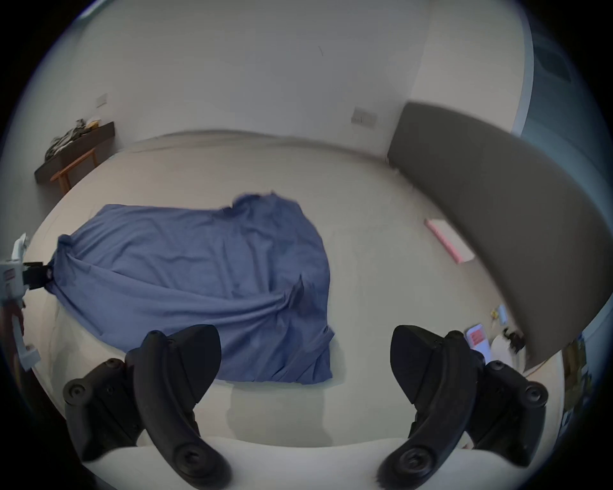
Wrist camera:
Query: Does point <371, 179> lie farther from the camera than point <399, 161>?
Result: No
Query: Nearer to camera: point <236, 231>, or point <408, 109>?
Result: Point <236, 231>
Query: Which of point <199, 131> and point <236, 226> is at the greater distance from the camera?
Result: Point <199, 131>
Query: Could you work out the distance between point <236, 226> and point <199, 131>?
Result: Around 108.4 centimetres
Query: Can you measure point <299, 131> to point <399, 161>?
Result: Around 69.2 centimetres
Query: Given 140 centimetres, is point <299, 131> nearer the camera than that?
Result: Yes
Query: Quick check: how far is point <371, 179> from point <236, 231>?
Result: Around 63.4 centimetres
